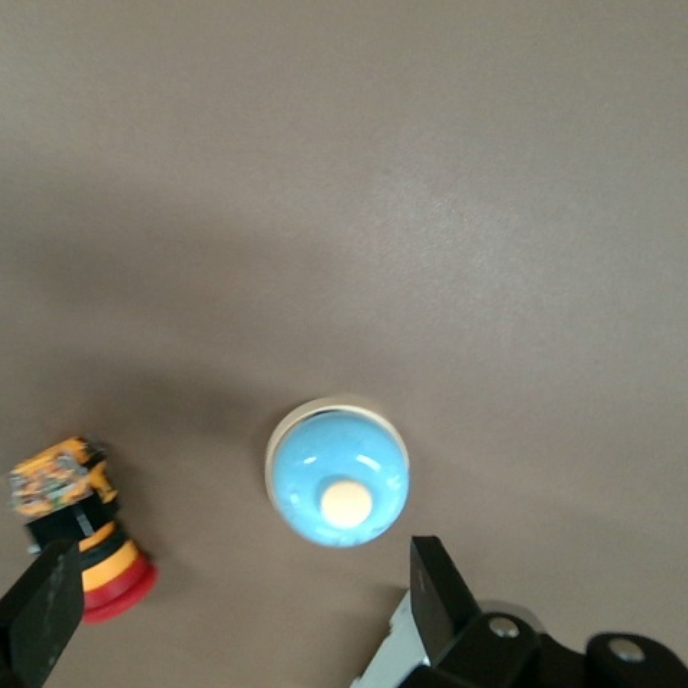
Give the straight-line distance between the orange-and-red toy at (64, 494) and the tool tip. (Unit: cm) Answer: Roughly 10.7 cm
